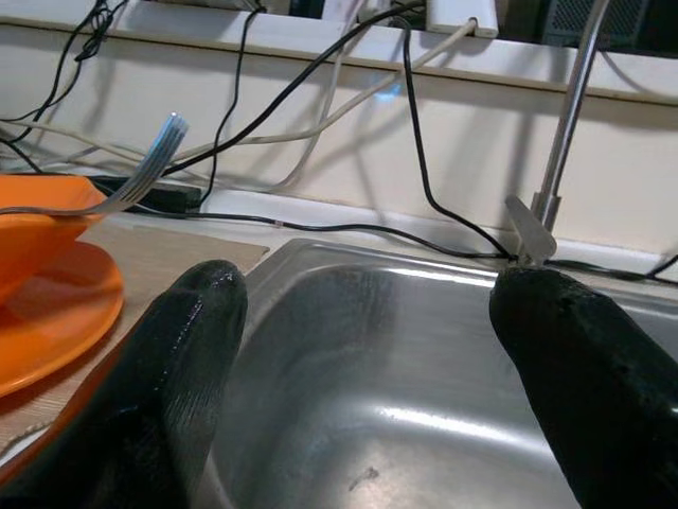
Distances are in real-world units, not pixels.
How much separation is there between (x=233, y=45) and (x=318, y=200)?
0.687 feet

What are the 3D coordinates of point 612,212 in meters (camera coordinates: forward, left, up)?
(0.511, -0.329, 0.044)

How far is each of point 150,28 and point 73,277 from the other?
387 millimetres

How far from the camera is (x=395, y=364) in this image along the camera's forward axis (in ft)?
1.507

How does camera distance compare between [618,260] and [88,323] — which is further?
[618,260]

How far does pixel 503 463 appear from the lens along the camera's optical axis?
1.442ft

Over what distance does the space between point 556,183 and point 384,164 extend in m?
0.198

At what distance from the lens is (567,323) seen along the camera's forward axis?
74mm

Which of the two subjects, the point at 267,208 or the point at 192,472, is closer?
the point at 192,472

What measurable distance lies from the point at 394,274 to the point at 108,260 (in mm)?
273

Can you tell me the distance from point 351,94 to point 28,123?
0.425 metres

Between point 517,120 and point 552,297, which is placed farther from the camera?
point 517,120

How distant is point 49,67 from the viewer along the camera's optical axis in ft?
1.813

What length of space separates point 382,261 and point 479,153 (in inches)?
7.55

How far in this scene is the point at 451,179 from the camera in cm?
52.8

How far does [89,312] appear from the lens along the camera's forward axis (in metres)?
0.209

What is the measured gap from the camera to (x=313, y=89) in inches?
20.43

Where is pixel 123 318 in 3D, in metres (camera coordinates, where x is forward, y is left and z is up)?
(0.233, 0.120, -0.038)

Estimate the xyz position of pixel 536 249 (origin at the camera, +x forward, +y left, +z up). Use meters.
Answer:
(0.435, -0.201, -0.001)

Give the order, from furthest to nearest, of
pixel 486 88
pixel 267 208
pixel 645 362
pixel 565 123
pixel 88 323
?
pixel 267 208 > pixel 486 88 > pixel 565 123 > pixel 88 323 > pixel 645 362

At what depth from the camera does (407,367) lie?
46.1 centimetres

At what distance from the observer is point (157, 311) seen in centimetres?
7.2

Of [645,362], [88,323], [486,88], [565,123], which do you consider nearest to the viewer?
[645,362]
